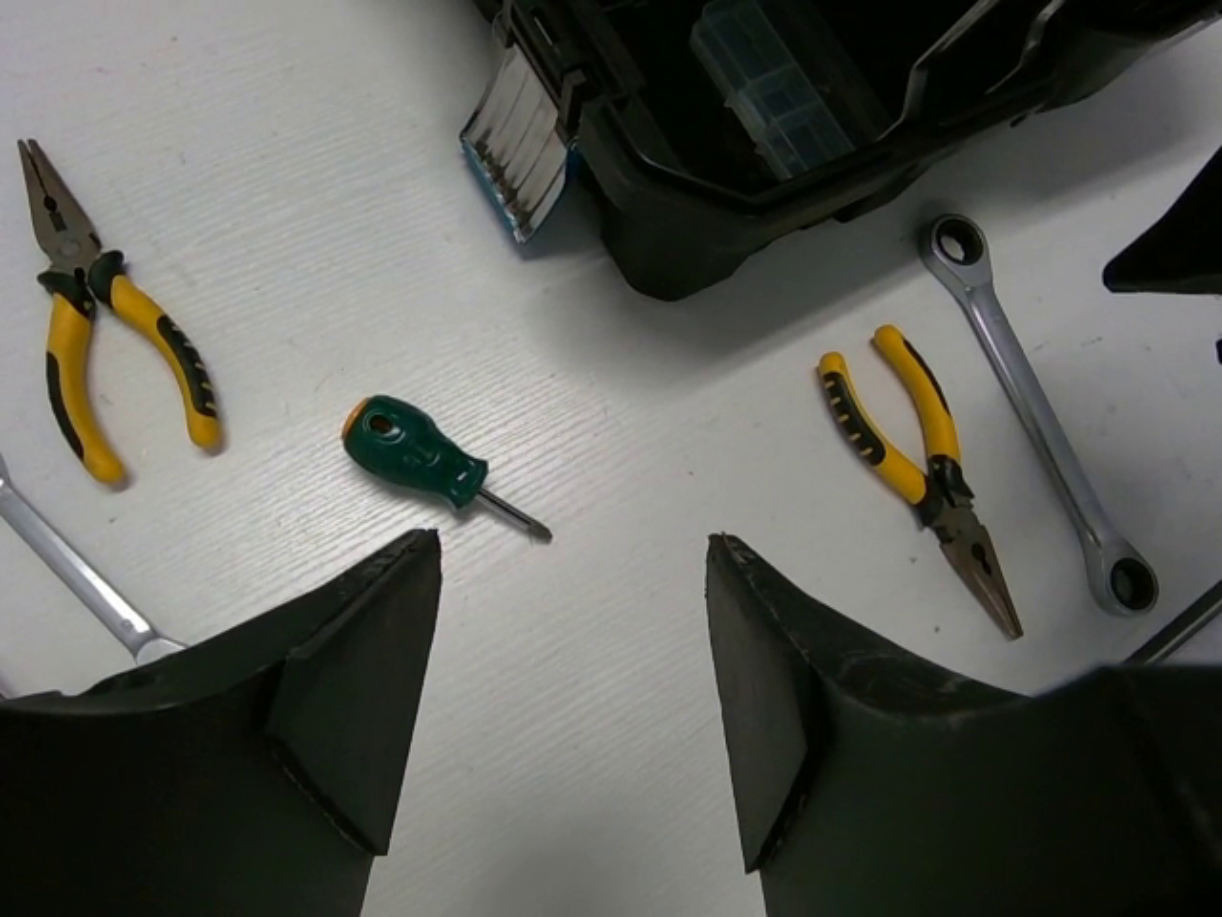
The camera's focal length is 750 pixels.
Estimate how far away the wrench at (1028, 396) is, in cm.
39.3
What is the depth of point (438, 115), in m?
0.378
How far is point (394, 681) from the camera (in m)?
0.118
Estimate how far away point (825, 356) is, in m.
0.374
